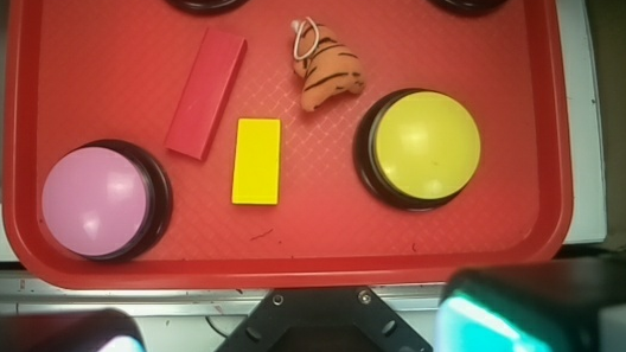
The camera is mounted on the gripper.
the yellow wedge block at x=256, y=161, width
1.2 inches.
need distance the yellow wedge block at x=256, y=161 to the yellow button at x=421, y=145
4.2 inches.
